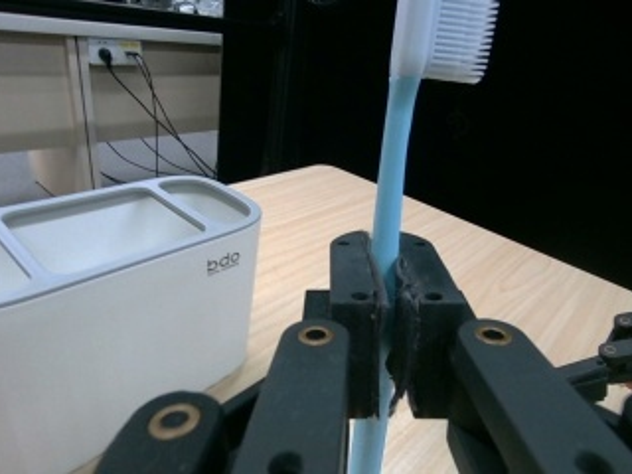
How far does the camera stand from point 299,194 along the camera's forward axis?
22.44 inches

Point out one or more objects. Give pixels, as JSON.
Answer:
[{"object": "blue toothbrush", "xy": [397, 168]}]

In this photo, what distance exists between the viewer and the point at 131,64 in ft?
4.994

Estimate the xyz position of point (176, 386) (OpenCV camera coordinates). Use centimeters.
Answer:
(-7.7, 8.3, 24.3)

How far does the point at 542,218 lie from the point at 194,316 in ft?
3.166

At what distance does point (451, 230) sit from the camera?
531 millimetres

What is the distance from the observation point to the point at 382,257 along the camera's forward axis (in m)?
0.099

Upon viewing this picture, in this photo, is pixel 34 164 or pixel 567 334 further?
pixel 34 164

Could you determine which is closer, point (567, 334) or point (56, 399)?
point (56, 399)

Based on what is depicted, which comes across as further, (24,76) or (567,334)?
(24,76)

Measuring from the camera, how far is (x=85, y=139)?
1541 mm

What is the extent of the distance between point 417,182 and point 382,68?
13.31 inches

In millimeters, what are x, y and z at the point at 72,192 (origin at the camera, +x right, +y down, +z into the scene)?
(-951, -174, 1736)

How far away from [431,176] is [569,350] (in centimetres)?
86.5

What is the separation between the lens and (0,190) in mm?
1877

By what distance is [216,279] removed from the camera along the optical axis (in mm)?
228

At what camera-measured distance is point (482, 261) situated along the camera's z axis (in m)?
0.469

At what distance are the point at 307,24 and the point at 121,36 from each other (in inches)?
24.41
